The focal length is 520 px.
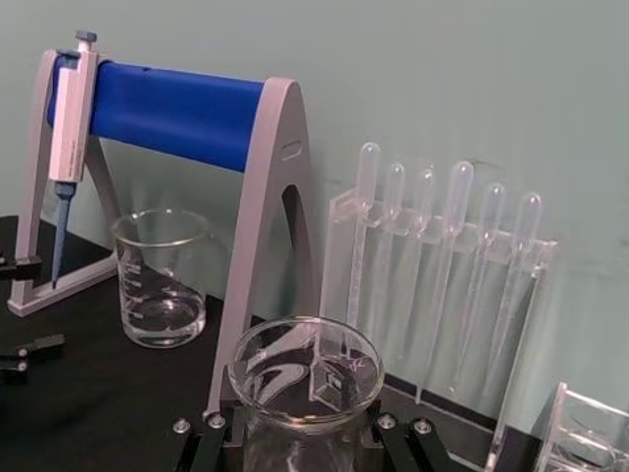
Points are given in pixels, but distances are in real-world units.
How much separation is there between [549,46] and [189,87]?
262 millimetres

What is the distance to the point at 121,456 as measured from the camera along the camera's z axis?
0.383 m

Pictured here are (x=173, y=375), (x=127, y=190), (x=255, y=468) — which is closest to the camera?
(x=255, y=468)

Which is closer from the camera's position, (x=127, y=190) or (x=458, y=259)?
(x=458, y=259)

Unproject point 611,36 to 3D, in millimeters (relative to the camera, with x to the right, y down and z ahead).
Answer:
(184, -125, 331)

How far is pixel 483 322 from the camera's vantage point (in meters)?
0.439

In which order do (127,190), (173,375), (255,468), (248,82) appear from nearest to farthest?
(255,468) < (248,82) < (173,375) < (127,190)

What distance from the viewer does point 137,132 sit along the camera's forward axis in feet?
1.435

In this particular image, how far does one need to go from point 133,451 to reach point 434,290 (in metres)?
0.272

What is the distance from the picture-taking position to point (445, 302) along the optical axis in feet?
1.476

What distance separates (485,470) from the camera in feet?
1.310

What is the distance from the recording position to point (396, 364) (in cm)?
49.7

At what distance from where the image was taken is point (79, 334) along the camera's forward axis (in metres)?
0.514

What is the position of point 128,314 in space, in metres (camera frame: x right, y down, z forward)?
(-0.183, 0.077, 0.499)

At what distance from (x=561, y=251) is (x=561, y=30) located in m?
0.152

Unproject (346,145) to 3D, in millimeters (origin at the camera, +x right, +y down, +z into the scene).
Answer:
(27, -79, 456)

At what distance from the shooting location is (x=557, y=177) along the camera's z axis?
1.230 ft

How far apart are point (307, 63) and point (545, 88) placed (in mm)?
192

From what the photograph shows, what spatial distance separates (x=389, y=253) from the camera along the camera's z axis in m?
0.456

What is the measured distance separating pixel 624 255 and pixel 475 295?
0.355 feet

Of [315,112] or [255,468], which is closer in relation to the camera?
[255,468]

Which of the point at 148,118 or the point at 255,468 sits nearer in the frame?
the point at 255,468

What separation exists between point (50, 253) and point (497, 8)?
58.6 cm
